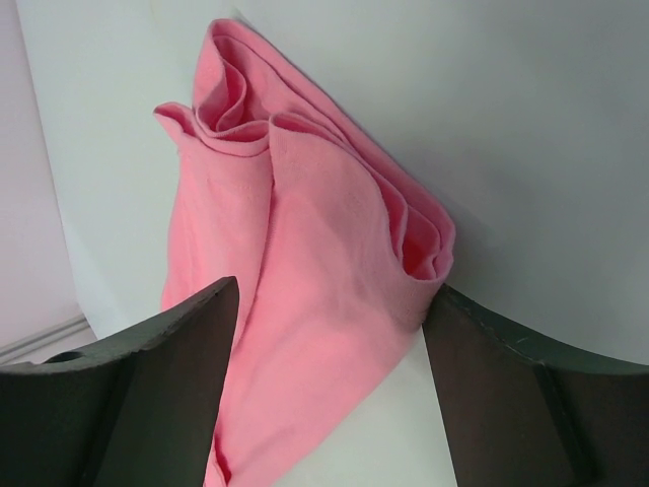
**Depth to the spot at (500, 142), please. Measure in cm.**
about 12.5 cm

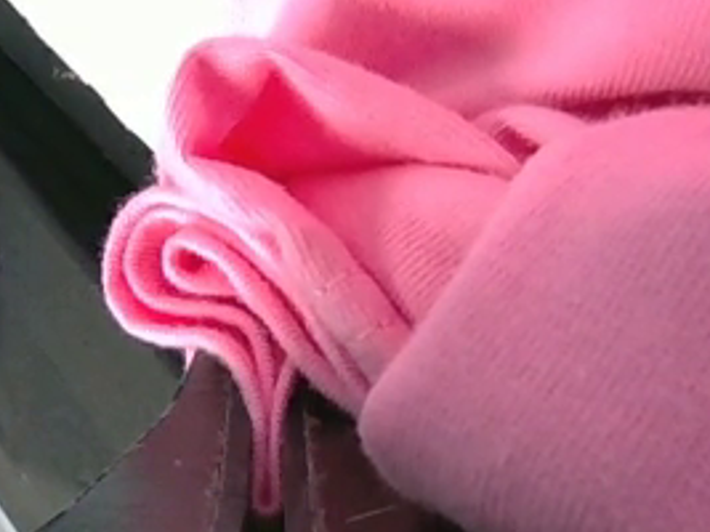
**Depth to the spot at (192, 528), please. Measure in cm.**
about 7.6 cm

